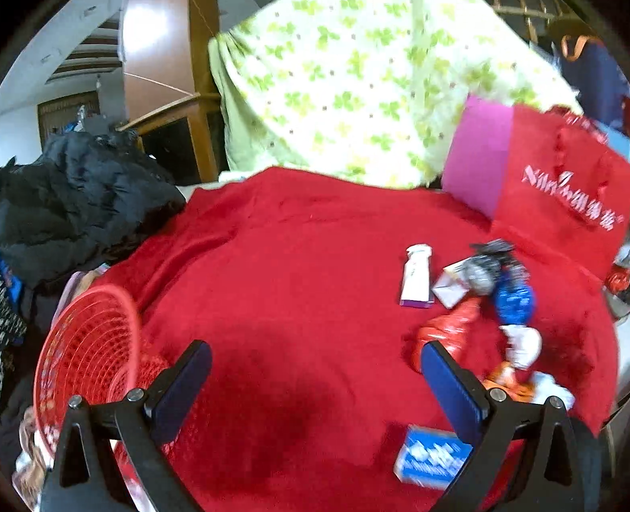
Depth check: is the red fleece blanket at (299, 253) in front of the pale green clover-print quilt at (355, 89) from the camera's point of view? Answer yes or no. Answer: Yes
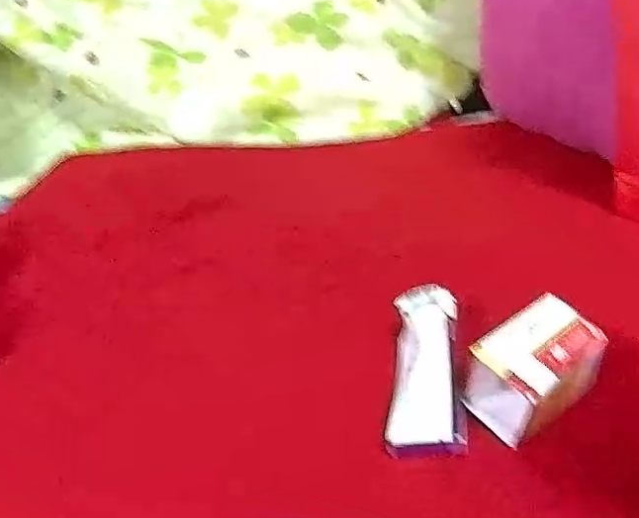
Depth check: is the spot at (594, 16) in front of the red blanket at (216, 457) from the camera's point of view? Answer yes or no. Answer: No
